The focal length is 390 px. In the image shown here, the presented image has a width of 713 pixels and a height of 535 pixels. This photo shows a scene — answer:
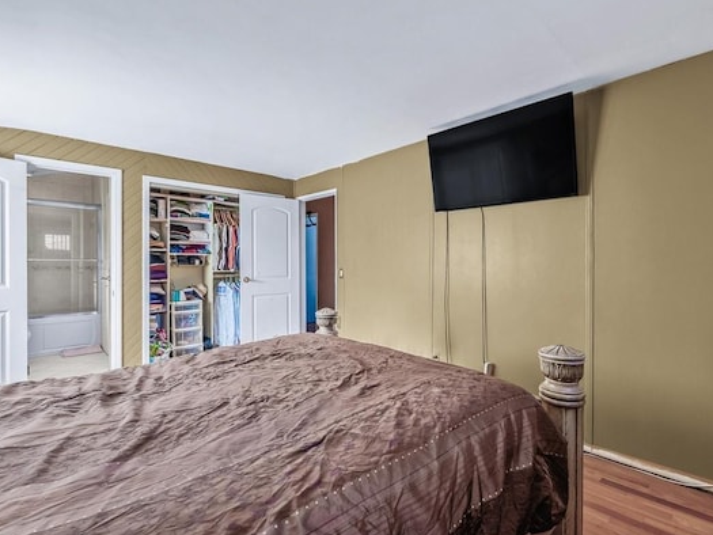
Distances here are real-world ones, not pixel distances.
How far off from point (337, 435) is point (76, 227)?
20.5 ft

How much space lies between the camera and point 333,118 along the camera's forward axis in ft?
9.55

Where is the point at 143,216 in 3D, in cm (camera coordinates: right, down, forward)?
(-200, -47, 369)

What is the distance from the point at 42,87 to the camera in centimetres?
238

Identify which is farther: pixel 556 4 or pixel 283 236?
pixel 283 236

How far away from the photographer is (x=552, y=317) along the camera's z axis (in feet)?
8.46

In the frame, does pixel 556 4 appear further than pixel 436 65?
No

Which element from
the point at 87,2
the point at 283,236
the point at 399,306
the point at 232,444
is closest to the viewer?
the point at 232,444

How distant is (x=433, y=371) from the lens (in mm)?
1561

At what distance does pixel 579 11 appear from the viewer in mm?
1688

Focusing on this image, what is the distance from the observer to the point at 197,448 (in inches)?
38.4

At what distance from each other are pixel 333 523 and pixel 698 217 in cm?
236

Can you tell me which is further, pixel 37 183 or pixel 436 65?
pixel 37 183

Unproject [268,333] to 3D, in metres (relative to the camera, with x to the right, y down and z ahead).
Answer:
(-1.03, 0.78, 4.56)

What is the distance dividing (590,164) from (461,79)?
0.96 m

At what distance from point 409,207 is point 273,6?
2085 mm

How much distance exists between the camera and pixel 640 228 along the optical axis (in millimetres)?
2221

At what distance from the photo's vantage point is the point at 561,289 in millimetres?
2535

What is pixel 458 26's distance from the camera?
1797 mm

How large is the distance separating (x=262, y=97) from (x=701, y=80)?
8.01 feet

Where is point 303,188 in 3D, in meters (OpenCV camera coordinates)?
(-0.64, -0.95, 4.76)

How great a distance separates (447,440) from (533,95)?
2.31m

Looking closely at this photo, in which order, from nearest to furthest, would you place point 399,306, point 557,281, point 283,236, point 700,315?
point 700,315 < point 557,281 < point 399,306 < point 283,236
